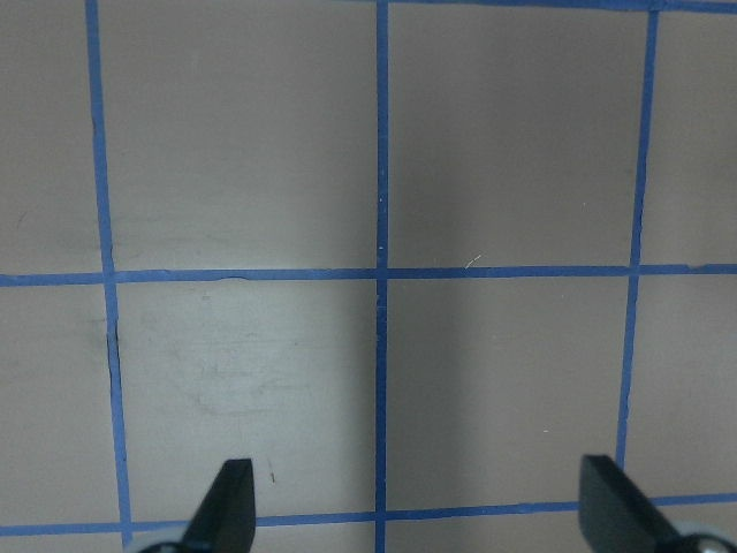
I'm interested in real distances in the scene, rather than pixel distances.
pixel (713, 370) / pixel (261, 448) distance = 44.6 cm
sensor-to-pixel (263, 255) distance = 47.4 cm
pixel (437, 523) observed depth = 52.4 cm
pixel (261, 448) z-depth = 49.9 cm
